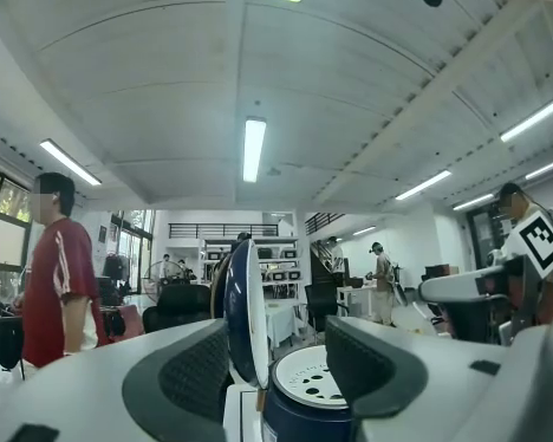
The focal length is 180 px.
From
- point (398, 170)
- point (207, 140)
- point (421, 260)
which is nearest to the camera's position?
point (207, 140)

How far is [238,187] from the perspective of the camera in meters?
3.387

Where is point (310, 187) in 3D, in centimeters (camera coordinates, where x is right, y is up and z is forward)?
(68.7, 69.6, 359.5)

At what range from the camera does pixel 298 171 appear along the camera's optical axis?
303.9 cm

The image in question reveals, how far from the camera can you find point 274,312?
7.138 feet

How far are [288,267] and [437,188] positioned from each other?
13.334 feet

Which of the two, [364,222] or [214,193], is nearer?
[214,193]

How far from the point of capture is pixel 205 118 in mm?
1796

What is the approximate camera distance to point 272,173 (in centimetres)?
241.1

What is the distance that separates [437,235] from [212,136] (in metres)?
5.417

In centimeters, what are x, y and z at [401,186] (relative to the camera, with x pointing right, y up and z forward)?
(276.3, 81.5, 347.4)

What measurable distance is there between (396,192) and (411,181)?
0.536 meters

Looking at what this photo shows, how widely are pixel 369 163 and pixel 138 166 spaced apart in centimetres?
358.3

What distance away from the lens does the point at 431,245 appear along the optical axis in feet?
12.378

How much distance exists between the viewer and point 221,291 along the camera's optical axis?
0.291 m

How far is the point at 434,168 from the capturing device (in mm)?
2722

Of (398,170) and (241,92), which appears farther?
(398,170)

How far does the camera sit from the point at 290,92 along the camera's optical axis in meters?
1.589

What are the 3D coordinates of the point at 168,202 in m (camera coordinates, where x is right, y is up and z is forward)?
(-2.273, 0.411, 3.433)

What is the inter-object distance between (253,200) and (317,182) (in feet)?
4.684

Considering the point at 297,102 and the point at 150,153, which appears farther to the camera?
the point at 150,153

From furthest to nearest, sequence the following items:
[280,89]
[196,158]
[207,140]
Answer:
[196,158] → [207,140] → [280,89]

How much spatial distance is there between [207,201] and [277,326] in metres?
2.793
